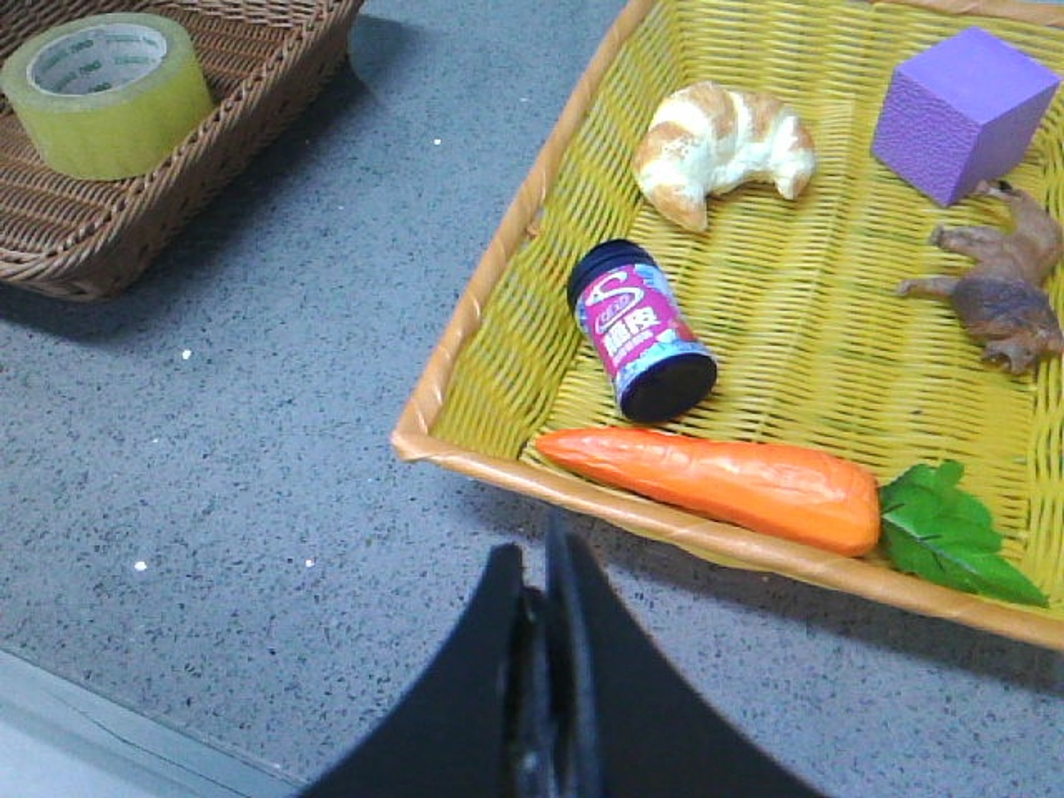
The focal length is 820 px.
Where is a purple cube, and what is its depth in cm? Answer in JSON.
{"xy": [966, 103], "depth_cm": 42.2}
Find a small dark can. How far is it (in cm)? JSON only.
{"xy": [659, 366], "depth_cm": 34.8}
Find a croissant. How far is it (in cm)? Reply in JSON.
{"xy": [715, 137], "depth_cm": 44.8}
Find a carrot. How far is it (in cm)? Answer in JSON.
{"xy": [788, 491], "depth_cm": 31.9}
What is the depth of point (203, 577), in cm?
35.2
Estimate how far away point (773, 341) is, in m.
0.41
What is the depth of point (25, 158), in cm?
52.4
